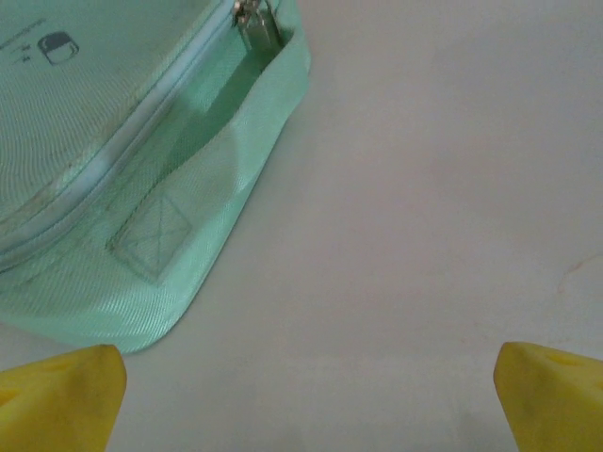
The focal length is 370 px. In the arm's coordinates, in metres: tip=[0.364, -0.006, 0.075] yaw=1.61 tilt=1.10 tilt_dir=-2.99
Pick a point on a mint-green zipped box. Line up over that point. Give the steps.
Mint-green zipped box: pixel (94, 141)
Where the gripper would land: (346, 410)
Gap right in the image ≈ -0.067 m
Gap up in the image ≈ 0.072 m
Image right, in the arm's axes = (cos(yaw), sin(yaw)) = (cos(1.61), sin(1.61)) = (-0.039, 0.999)
Image up, in the arm's axes = (-sin(yaw), cos(yaw)) = (-0.999, -0.039)
Move = gap right · image right + gap up · image up = -0.067 · (-0.039, 0.999) + 0.072 · (-0.999, -0.039) = (-0.069, -0.070) m
New position = tip + move = (0.364, -0.006) + (-0.069, -0.070) = (0.295, -0.076) m
Distance to move = √((-0.069)² + (-0.070)²) = 0.098 m
Lined up to begin with (within 0.02 m)? 0.098 ≥ 0.02, so no
